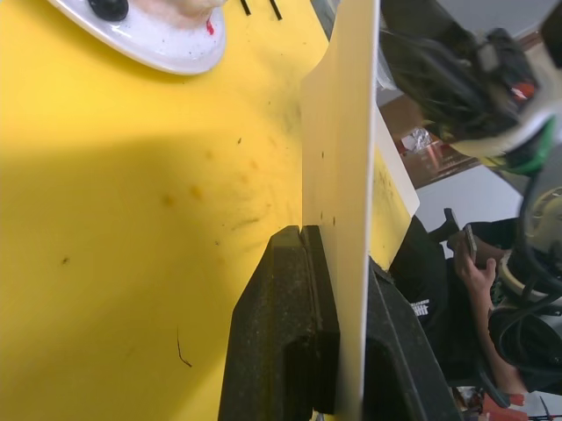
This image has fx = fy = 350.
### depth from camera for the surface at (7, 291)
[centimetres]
8.1 centimetres

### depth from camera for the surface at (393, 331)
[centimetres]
6.1 centimetres

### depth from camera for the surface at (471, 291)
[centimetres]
92.4 centimetres

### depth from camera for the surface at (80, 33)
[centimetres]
12.3 centimetres

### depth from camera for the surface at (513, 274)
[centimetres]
28.0 centimetres

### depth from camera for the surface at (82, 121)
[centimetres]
11.3 centimetres

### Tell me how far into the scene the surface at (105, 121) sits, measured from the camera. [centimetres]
12.1 centimetres

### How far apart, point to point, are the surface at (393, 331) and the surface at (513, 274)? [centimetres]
27.8 centimetres

